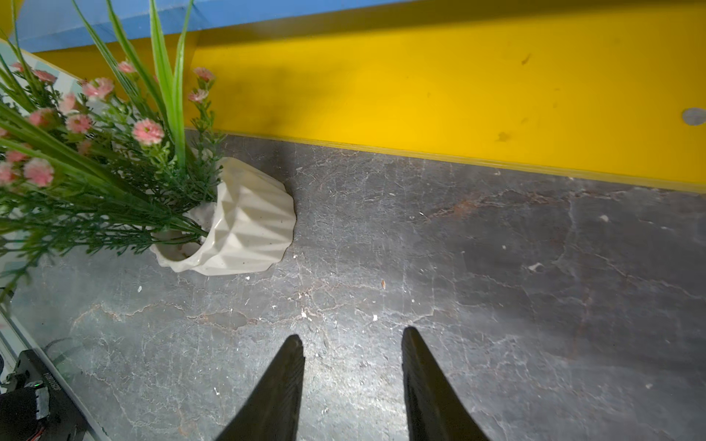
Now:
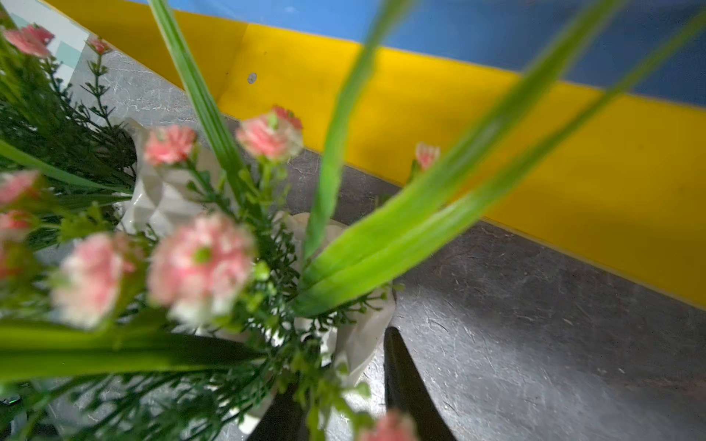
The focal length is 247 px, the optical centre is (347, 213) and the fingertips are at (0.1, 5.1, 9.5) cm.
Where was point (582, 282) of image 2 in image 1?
[396, 167]
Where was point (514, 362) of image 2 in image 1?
[365, 230]
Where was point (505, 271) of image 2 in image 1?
[356, 175]
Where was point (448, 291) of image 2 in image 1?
[326, 199]
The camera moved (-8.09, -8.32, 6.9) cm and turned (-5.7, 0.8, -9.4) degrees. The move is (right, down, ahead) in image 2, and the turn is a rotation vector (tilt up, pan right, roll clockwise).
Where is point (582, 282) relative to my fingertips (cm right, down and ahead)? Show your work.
Match in image 1: (396, 167)
Lens distortion: small
Without the rotation = (396, 167) rotated by (5.7, -0.8, 9.4) degrees = (402, 150)
Disparity in x = 402 - 582 = -180 px
Pixels from centre = 402 - 347 = 55 px
Depth = (focal length * move right - pixels from centre * move ahead) / disparity = (247 * (-8.09) - 55 * 6.9) / (-180) = (-1998.23 - 379.5) / (-180) = -2377.73 / (-180) = 13.2 cm
Right of the camera ~ 12.6 cm
Down from the camera ~ 3.5 cm
Offset = (right, down, depth) - fingertips = (12.6, 3.5, 13.2) - (0.1, 5.1, 9.5) = (12.5, -1.6, 3.7) cm
Would the fingertips close on that exact spot? no
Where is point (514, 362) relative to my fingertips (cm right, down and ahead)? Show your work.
Match in image 1: (365, 230)
Lens distortion: small
Without the rotation = (365, 230) rotated by (5.7, -0.8, 9.4) degrees = (361, 208)
Disparity in y = 208 - 362 = -154 px
Pixels from centre = 208 - 213 = -5 px
Depth = (focal length * move down - pixels from centre * move ahead) / disparity = (247 * (-8.32) - (-5) * 6.9) / (-154) = (-2055.04 - (-34.5)) / (-154) = -2020.54 / (-154) = 13.1 cm
Right of the camera ~ 8.9 cm
Down from the camera ~ 7.3 cm
Offset = (right, down, depth) - fingertips = (8.9, 7.3, 13.1) - (0.1, 5.1, 9.5) = (8.8, 2.2, 3.6) cm
Would the fingertips close on that exact spot? no
